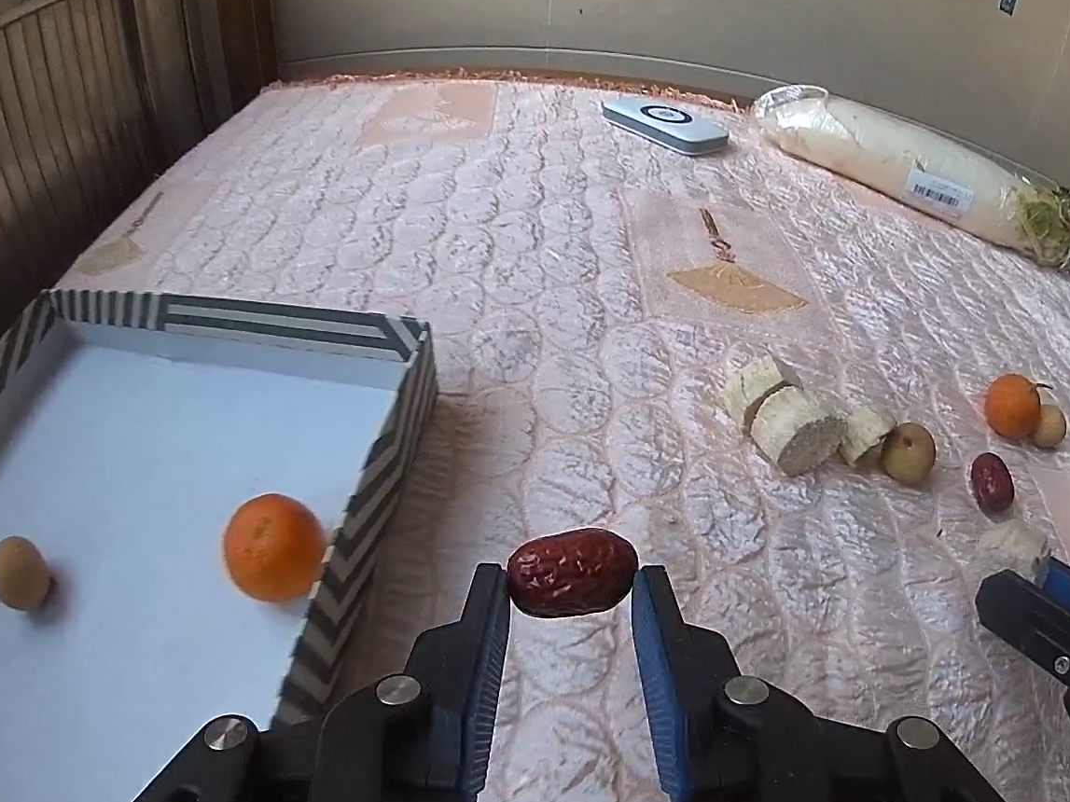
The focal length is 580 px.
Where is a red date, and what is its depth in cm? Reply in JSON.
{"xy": [572, 573], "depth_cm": 11.9}
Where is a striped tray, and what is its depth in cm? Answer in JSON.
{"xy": [375, 362], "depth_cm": 20.4}
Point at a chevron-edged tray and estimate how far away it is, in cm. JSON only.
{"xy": [110, 434], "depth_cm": 18.8}
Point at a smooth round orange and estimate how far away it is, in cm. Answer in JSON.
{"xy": [271, 539], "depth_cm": 14.4}
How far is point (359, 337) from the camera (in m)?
0.195
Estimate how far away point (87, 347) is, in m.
0.215
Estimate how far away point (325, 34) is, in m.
0.569
